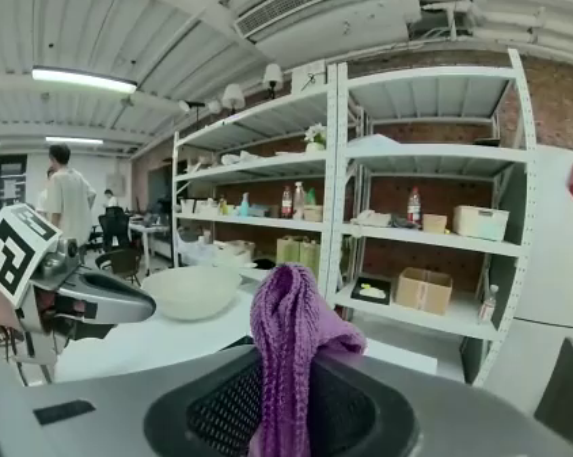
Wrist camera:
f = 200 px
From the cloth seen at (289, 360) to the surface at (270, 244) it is 2.22m.
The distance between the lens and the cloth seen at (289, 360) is 0.08m.
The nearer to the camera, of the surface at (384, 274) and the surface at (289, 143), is the surface at (384, 274).
